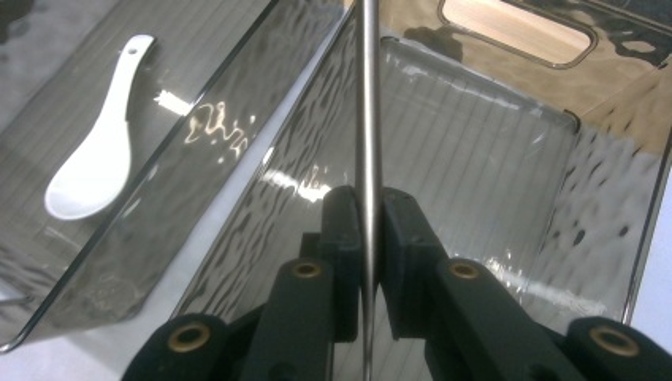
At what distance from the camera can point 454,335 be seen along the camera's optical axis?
0.061 meters

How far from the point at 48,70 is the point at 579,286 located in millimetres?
346

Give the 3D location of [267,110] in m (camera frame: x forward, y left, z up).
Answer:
(0.221, 0.044, 0.051)

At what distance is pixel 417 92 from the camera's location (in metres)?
0.237

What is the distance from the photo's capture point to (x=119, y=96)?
217 mm

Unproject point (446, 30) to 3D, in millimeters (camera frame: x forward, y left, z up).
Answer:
(224, -72, 104)

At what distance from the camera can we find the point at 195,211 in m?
0.203

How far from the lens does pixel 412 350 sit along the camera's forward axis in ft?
0.651

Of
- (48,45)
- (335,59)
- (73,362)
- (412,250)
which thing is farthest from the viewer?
(48,45)

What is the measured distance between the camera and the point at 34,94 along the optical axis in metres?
0.234

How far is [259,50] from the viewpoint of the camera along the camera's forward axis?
0.573 ft

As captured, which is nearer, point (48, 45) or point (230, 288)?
point (230, 288)

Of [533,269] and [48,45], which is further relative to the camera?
[48,45]

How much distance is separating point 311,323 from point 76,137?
0.246m

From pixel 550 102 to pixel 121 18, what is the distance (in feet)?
1.021

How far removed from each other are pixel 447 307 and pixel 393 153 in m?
0.170

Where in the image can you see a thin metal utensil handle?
(366, 119)

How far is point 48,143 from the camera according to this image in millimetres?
227
